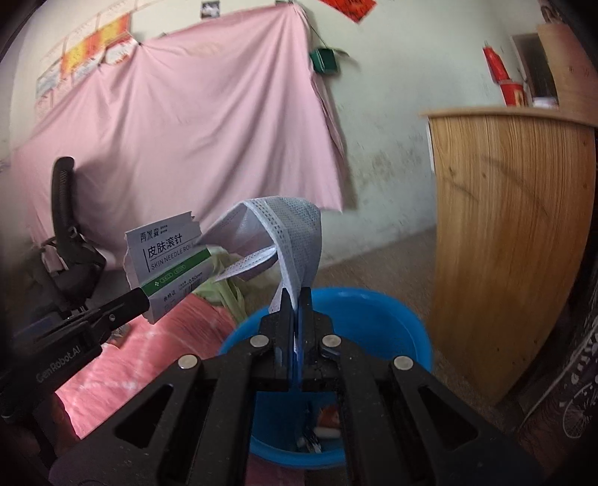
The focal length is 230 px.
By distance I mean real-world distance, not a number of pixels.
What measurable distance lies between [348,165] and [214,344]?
0.99m

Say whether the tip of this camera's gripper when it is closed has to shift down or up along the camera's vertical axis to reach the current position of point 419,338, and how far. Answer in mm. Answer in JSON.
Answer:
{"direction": "down", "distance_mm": 72}

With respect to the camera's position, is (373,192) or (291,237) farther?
(373,192)

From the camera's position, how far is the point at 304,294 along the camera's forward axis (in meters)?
0.10

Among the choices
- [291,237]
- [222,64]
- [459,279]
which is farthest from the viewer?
[222,64]

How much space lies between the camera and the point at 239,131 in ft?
2.85

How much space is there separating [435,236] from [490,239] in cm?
100.3

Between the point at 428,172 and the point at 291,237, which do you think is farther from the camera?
the point at 428,172

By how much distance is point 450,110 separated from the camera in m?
0.31

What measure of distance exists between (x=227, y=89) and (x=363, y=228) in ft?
3.19

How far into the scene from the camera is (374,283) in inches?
39.67

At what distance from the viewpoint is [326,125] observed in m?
0.89

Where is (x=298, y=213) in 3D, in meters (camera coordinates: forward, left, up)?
(0.107, -0.001, 0.012)

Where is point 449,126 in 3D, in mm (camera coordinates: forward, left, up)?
(338, -305, 222)

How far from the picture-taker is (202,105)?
31.94 inches

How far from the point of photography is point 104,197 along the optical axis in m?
0.81

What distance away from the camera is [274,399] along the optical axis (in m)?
0.32

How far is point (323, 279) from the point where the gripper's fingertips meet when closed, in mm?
1030

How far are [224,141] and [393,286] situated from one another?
0.97 metres

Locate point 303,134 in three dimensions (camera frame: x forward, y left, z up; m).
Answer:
(0.941, -0.037, 0.460)

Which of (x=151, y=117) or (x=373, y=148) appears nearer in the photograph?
(x=151, y=117)

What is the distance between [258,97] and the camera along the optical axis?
0.83m

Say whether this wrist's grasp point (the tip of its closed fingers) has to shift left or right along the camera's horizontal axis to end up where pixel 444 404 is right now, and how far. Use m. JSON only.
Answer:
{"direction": "right", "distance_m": 0.042}

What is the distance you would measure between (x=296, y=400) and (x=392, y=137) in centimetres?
122.3

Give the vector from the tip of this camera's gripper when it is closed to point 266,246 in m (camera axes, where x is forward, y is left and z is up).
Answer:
(-0.005, 0.017, 0.033)

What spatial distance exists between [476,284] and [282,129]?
2.948 ft

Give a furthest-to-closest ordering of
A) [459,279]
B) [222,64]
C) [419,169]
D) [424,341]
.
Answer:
1. [419,169]
2. [222,64]
3. [459,279]
4. [424,341]
